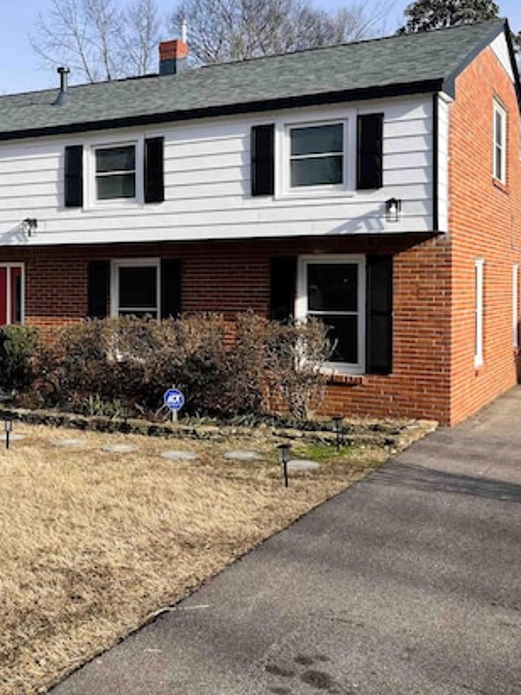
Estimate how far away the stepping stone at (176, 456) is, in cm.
846.9
